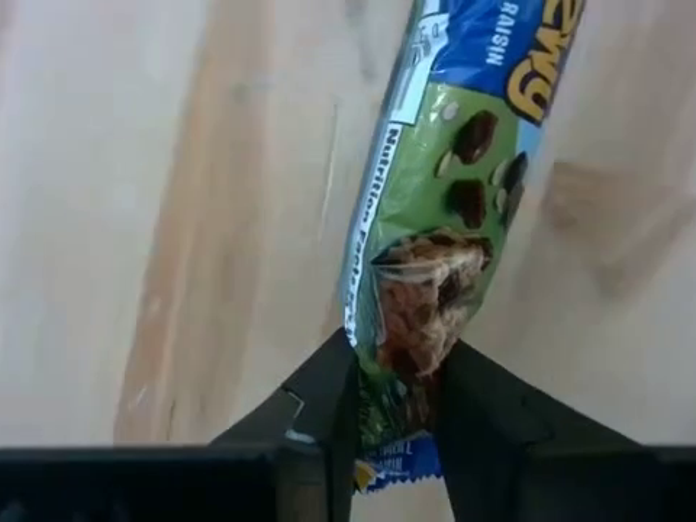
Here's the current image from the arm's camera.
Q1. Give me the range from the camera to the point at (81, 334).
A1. 12.8 centimeters

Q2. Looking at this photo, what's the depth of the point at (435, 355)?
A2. 8.5 centimeters

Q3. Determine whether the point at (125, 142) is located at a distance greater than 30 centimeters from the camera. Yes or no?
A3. no

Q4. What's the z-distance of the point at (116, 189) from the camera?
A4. 12.3 centimeters

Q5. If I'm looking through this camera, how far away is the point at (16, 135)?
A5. 12.1 centimeters

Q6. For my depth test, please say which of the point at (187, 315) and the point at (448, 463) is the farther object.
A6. the point at (187, 315)

